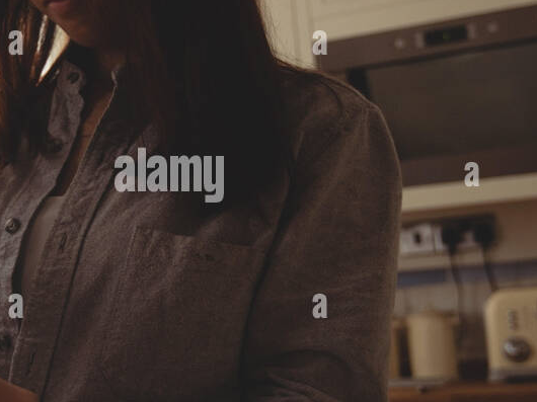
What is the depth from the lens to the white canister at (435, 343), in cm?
198.2
